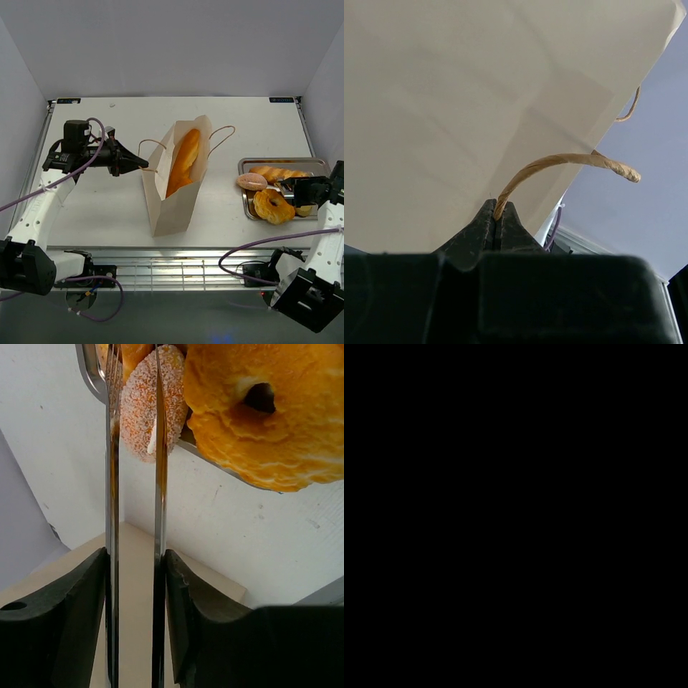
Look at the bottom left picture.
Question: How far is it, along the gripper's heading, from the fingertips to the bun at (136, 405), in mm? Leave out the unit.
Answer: 141

